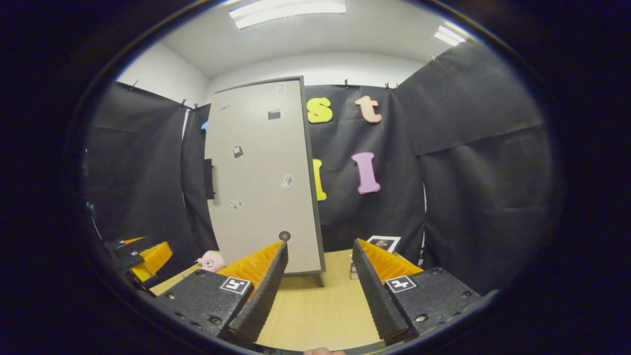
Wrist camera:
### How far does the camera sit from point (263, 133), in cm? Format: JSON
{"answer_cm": 35.4}

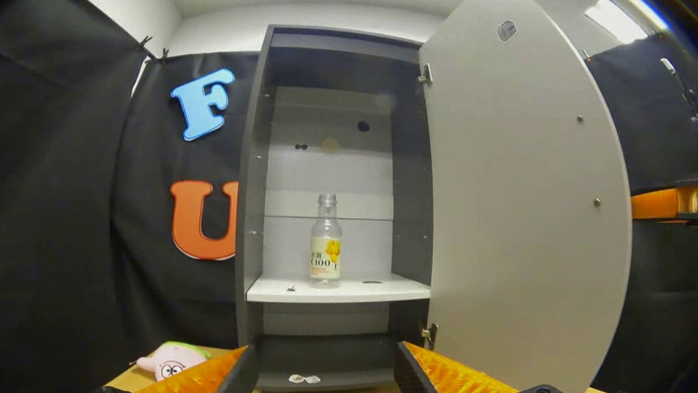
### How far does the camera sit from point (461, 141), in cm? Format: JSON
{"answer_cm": 42.5}

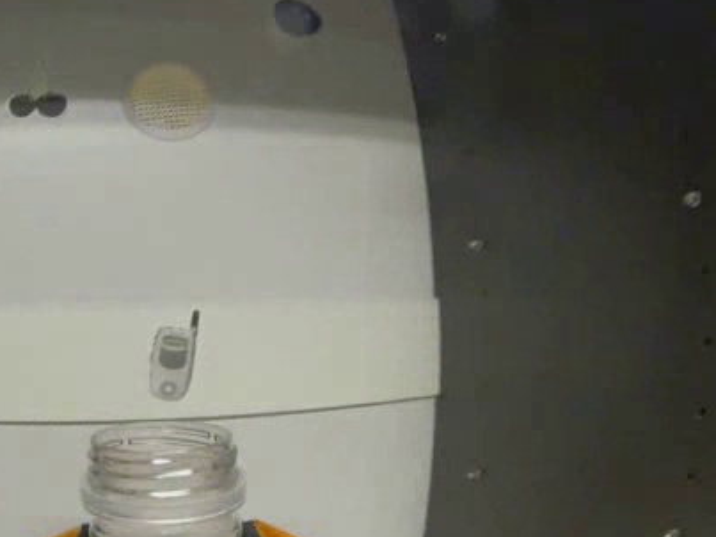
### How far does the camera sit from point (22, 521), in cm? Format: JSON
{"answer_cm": 24.7}

